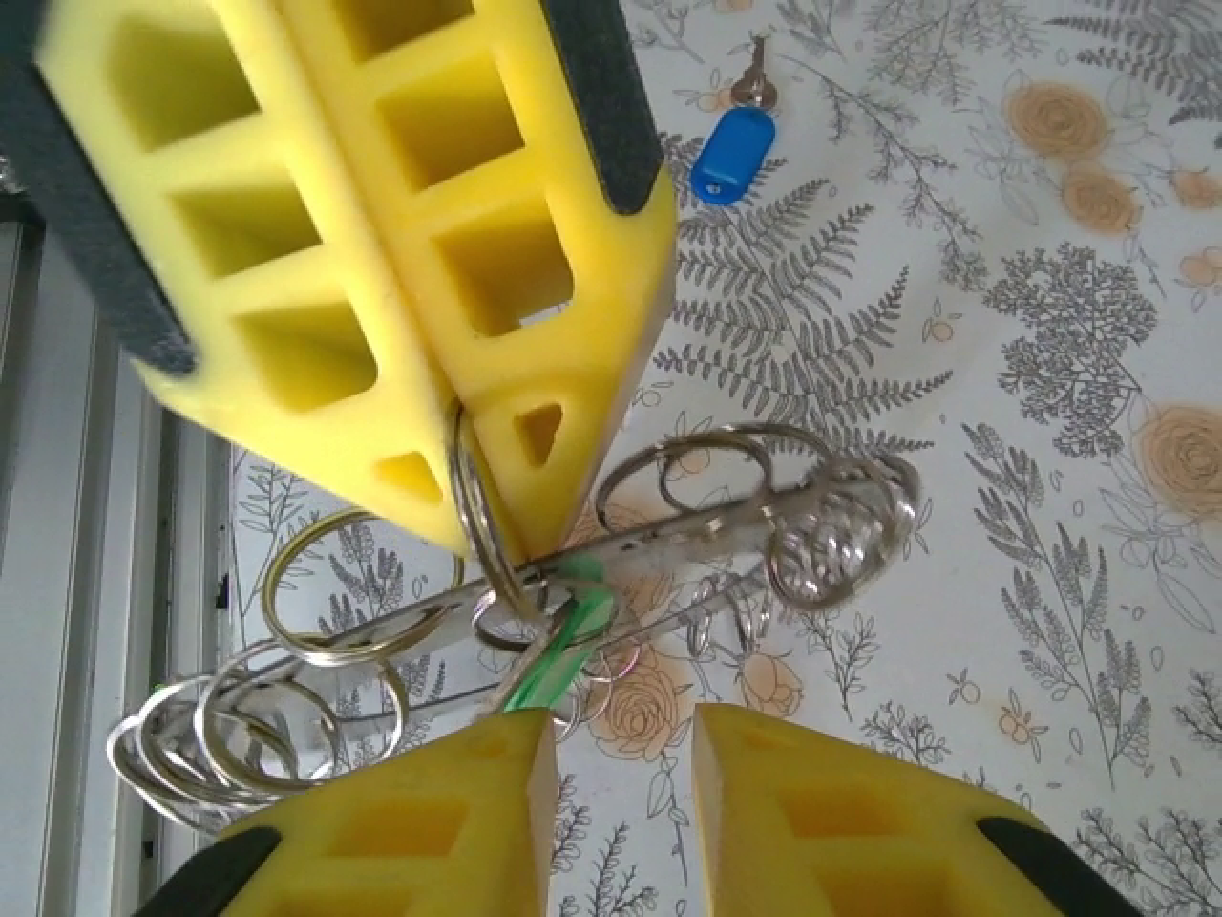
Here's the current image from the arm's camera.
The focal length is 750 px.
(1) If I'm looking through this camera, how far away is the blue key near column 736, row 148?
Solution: 28.0 cm.
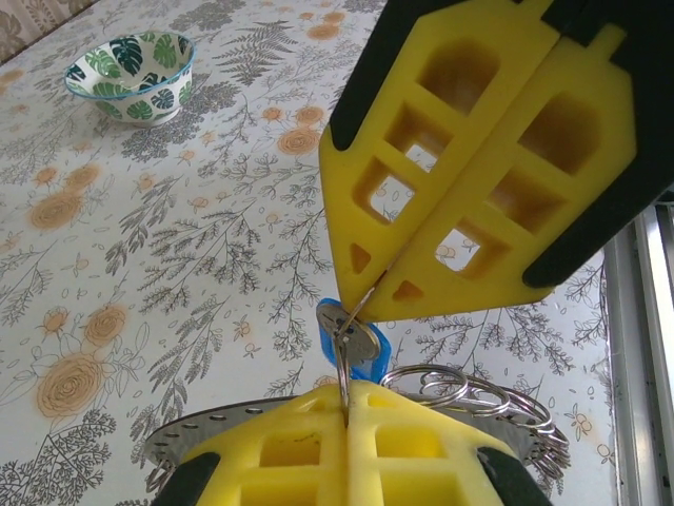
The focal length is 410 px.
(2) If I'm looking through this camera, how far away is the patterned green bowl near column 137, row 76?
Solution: 43.9 cm.
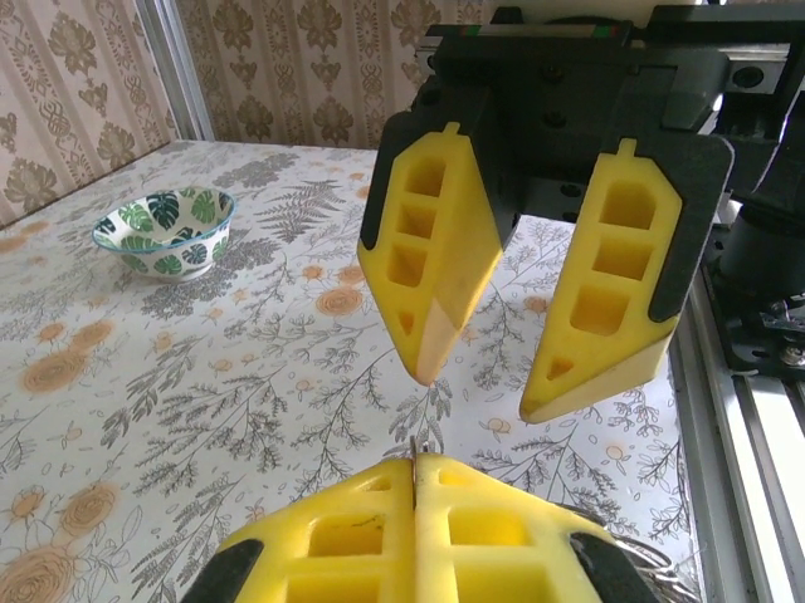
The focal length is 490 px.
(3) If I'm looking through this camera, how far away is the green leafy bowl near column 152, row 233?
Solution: 48.0 cm.
